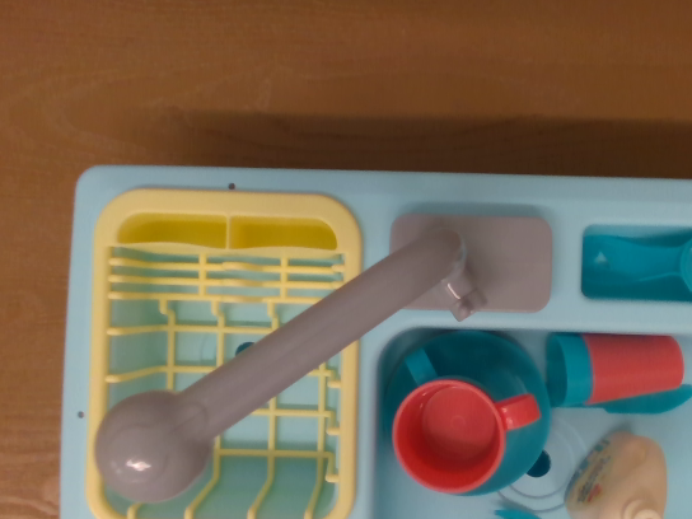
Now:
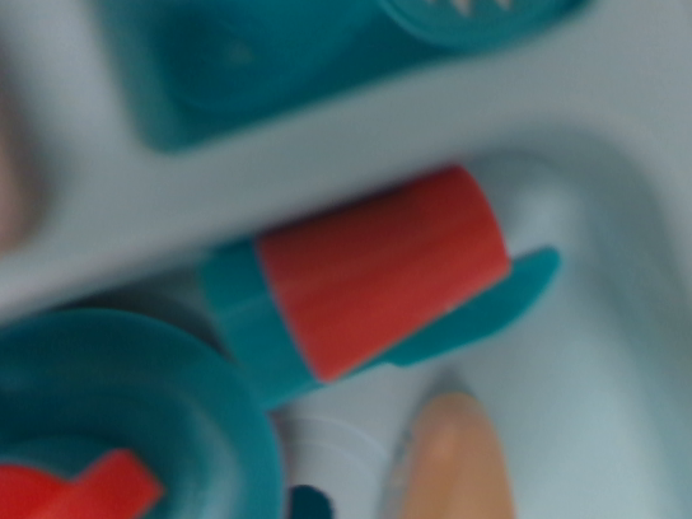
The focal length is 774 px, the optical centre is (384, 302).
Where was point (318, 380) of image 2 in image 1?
[588, 400]
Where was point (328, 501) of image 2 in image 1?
[549, 460]
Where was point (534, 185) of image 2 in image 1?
out of view
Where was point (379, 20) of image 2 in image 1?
[678, 281]
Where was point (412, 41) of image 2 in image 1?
[688, 292]
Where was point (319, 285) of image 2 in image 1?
[608, 362]
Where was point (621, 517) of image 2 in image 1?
out of view
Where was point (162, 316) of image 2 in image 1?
[517, 350]
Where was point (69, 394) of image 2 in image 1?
[469, 368]
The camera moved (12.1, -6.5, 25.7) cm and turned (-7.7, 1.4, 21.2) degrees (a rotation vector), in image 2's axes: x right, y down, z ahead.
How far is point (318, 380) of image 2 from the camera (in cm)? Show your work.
In image 1: (588, 400)
Lens distortion: small
Without the rotation = (588, 400) rotated by (7.7, -1.4, -21.2) degrees = (570, 221)
Disparity in x = 570 - 318 = 252 px
Pixels from centre = 570 - 384 = 186 px
Depth = (focal length × move right - pixels from centre × move ahead) / disparity = (774 × 12.1 - 186 × 25.7) / 252 = (9365.4 - 4780.2) / 252 = 4585.2 / 252 = 18.2 cm
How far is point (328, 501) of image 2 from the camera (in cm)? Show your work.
In image 1: (549, 460)
Lens distortion: small
Without the rotation = (549, 460) rotated by (7.7, -1.4, -21.2) degrees = (554, 290)
Disparity in x = 554 - 328 = 226 px
Pixels from centre = 554 - 384 = 170 px
Depth = (focal length × move right - pixels from centre × move ahead) / disparity = (774 × 12.1 - 170 × 25.7) / 226 = (9365.4 - 4369) / 226 = 4996.4 / 226 = 22.1 cm
